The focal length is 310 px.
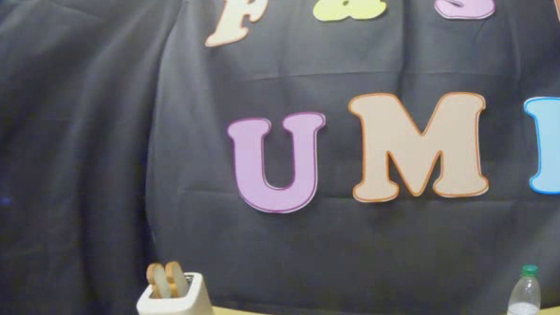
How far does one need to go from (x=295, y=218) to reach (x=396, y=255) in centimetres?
27.7

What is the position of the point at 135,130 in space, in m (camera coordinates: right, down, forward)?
(-0.519, -0.122, 1.002)

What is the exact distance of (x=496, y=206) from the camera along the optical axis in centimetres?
58.1

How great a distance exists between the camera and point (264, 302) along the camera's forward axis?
819mm

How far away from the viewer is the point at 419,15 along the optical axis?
2.305ft

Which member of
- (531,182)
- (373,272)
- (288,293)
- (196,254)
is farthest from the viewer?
(196,254)

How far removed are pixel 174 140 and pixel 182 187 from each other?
0.562ft

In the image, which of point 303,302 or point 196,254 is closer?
point 303,302

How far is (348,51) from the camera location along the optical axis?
76.8 cm

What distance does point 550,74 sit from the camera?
54.2 cm

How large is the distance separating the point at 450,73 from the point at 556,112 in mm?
295

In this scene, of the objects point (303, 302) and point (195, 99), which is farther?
point (195, 99)

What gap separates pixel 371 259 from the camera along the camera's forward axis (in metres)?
0.70

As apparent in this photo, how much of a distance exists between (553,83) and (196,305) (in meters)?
1.00

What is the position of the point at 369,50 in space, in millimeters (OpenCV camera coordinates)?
(207, -323, 745)

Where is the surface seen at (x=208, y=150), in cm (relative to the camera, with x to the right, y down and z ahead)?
(-21.6, -2.9, 91.5)

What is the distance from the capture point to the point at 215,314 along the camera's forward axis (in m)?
0.76

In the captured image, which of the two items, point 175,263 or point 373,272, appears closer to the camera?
point 175,263

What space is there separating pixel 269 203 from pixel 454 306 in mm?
577

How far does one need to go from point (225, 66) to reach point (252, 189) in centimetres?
43.6

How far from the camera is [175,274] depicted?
0.59m

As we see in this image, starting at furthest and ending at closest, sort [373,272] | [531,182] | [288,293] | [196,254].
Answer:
[196,254] → [288,293] → [373,272] → [531,182]

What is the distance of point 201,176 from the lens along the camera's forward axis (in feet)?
3.01
